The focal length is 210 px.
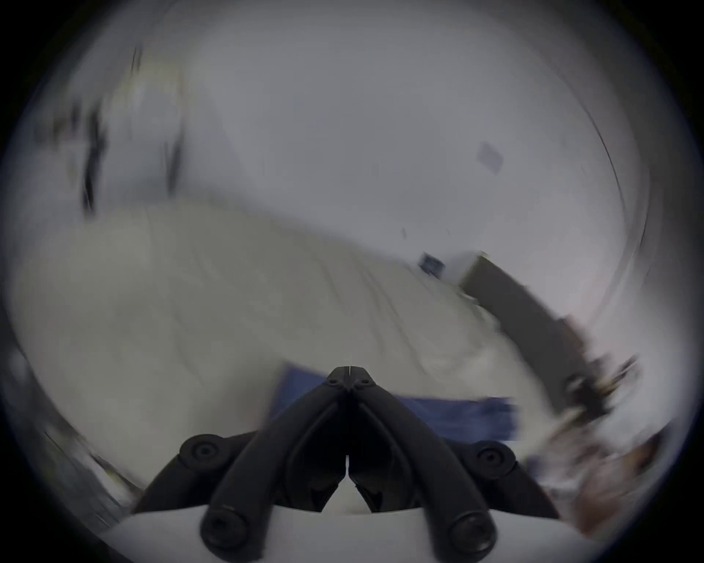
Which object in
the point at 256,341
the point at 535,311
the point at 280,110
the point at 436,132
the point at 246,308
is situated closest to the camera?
the point at 256,341

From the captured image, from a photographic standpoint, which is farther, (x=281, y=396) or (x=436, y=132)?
(x=436, y=132)

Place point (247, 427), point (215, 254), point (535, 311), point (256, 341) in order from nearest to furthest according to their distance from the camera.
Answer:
point (247, 427) < point (256, 341) < point (215, 254) < point (535, 311)

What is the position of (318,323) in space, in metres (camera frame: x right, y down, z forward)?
(-0.079, 0.093, 0.466)

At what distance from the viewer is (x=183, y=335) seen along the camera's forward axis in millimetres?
270

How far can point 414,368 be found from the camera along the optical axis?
0.485 meters

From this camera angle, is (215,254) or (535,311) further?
(535,311)

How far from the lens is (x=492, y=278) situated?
3.718 feet

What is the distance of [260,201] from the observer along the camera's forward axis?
43.86 inches

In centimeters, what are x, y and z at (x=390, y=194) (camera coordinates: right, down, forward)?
(22.4, -52.6, 115.3)

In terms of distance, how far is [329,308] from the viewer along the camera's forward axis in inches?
20.92

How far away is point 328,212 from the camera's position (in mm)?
1184

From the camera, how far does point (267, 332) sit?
37.6 cm

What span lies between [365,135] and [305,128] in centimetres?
33.9

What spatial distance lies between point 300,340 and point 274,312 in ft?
0.285

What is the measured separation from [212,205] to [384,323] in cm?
87.5

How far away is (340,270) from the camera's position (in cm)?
74.4

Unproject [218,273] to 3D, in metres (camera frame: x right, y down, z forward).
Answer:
(-0.324, -0.021, 0.436)

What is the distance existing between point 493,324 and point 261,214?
1.320 m

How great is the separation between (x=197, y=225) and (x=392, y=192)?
1022 mm

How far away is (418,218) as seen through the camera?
1.236 metres

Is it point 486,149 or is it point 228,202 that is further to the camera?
point 486,149

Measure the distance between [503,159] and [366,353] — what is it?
155.1cm
